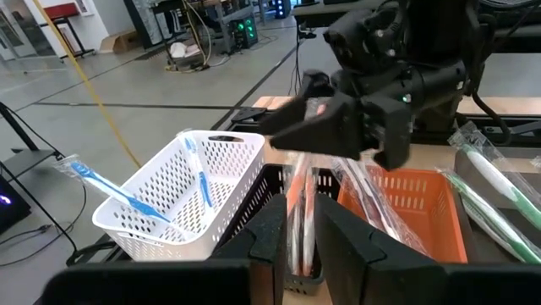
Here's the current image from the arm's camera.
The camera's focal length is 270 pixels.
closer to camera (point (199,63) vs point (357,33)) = point (357,33)
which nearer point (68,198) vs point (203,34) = point (68,198)
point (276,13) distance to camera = 17.9 feet
